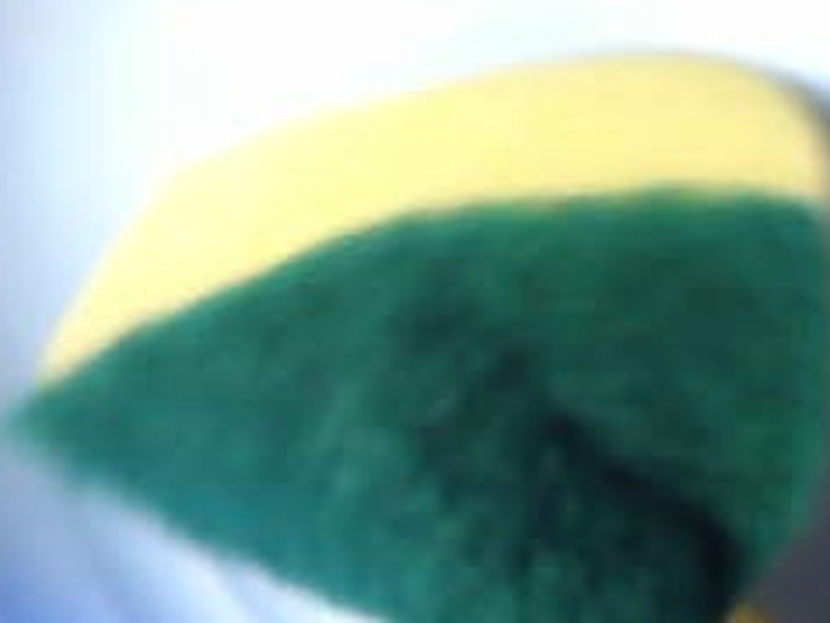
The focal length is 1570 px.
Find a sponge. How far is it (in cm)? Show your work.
Pixel: (471, 355)
Edges: (337, 599), (624, 57)
Span in the image = sqrt((624 - 337)**2 + (599 - 57)**2) = 613 px
Real span ~ 6.3 cm
Depth = focal length * real span / span in the image = 1570 * 6.3 / 613 = 16.1 cm
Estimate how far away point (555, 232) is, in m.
0.160
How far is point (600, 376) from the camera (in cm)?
14.9
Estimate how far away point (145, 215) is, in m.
0.187
